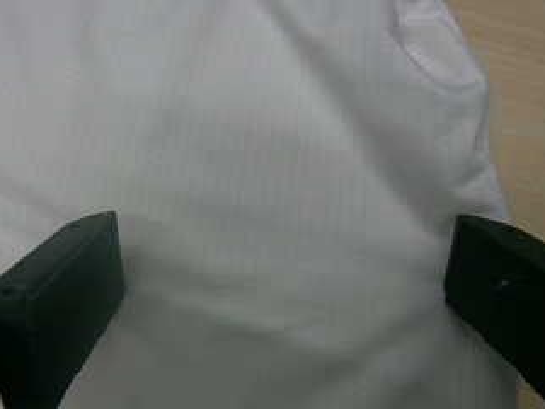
Distance, the spot at pixel (440, 113) to the spot at pixel (36, 234) in inches? No need to be exact. Tell me briefly. Looks like 5 inches.
Distance, the flat T-shirt at (246, 169) to the spot at pixel (285, 113) in inches? No need to be exact. Tell me briefly. Looks like 1 inch.
Distance, the spot at pixel (317, 45) to the spot at pixel (200, 213) in inches? No need to be exact. Tell me briefly. Looks like 3 inches.
Distance, the spot at pixel (72, 116) to the spot at pixel (426, 126) in inches? No need to be exact. Tell me briefly. Looks like 5 inches.
how far behind the spot at pixel (36, 234), depth-wise, is the flat T-shirt at (246, 169) in inches? No need to be exact. Tell me briefly. Just about 1 inch.
